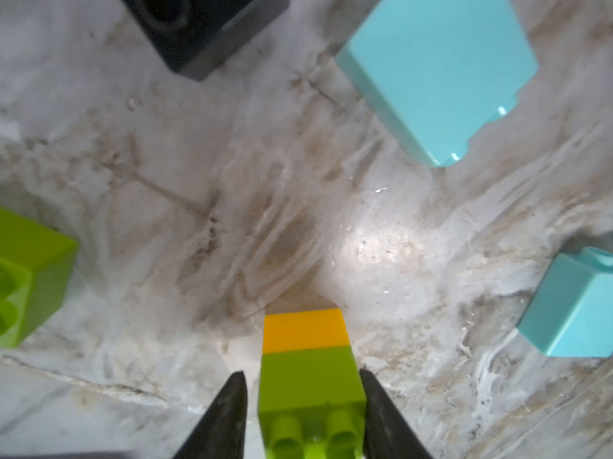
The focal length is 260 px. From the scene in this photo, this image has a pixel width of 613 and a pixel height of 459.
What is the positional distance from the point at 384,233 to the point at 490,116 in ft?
0.146

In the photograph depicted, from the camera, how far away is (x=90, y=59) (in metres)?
0.070

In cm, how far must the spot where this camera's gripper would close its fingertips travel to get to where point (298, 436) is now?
2.3

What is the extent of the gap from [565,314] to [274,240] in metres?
0.117

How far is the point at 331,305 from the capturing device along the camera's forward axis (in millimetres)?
107

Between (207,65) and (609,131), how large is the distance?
130 millimetres

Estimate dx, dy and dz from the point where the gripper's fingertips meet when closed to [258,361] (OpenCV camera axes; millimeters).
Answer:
(-21, 3, 22)

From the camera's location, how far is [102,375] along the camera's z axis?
111mm

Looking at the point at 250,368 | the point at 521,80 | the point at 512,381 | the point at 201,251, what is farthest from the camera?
the point at 512,381

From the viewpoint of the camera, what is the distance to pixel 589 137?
0.090 metres

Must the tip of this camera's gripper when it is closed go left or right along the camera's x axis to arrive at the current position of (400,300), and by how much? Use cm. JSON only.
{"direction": "right", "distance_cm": 4.1}

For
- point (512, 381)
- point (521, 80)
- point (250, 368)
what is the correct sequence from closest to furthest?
1. point (521, 80)
2. point (250, 368)
3. point (512, 381)

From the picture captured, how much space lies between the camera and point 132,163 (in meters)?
0.080

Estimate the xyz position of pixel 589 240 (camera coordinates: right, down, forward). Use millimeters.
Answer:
(116, 4, 106)

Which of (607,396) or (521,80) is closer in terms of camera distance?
(521,80)

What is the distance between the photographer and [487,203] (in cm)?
9.6

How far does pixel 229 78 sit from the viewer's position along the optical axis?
7.4 centimetres

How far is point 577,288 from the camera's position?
9.7 centimetres

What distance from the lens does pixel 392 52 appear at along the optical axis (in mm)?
62

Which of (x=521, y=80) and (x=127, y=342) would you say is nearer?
(x=521, y=80)

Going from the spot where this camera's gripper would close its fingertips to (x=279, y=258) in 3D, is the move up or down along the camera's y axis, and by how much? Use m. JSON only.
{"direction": "up", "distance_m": 0.043}

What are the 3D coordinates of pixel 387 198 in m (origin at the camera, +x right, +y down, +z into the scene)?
(0.028, -0.010, 0.092)

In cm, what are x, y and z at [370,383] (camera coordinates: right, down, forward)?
(2.1, 4.8, 8.3)

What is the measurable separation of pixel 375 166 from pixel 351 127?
0.014 metres

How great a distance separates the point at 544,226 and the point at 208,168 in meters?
0.127

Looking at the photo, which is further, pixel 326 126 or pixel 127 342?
pixel 127 342

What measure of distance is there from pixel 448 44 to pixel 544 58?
4.2 centimetres
